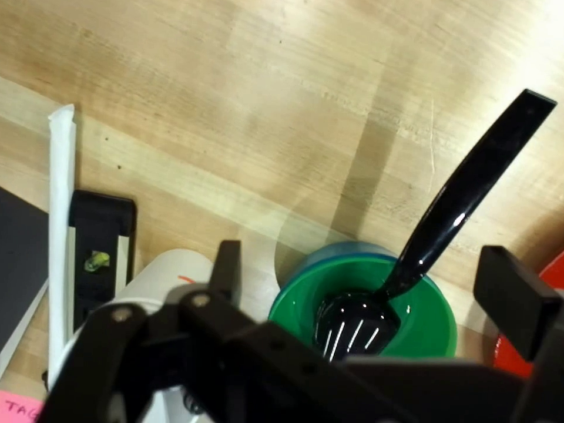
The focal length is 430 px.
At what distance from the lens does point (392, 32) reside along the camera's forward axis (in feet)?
0.85

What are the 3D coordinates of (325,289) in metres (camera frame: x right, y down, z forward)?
(0.030, 0.053, 0.294)

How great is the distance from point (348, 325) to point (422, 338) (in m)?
0.06

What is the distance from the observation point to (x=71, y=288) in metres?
0.31

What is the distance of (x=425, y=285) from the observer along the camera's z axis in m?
0.27

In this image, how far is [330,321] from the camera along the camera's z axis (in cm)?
28.9

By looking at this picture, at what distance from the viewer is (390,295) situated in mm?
265

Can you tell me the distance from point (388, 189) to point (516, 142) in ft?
0.34

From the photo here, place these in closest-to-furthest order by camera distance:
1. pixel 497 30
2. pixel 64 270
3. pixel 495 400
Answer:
pixel 495 400
pixel 497 30
pixel 64 270

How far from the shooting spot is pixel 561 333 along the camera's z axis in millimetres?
95

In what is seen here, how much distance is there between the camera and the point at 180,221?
30.8cm

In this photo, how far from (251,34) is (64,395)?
234mm

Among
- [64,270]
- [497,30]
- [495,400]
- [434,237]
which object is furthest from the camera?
[64,270]

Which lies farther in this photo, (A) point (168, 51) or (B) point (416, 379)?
(A) point (168, 51)

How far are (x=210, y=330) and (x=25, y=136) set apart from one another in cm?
26.0

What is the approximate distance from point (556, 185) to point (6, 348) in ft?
1.40

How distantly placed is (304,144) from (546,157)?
15.8cm

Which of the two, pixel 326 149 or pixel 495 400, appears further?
pixel 326 149

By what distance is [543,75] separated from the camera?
26.5cm

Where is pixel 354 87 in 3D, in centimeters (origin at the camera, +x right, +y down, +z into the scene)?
(4.6, -7.9, 27.2)

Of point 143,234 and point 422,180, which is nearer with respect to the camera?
point 422,180

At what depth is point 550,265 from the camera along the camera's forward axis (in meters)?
0.28

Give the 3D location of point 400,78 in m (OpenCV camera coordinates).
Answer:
(0.074, -0.083, 0.269)
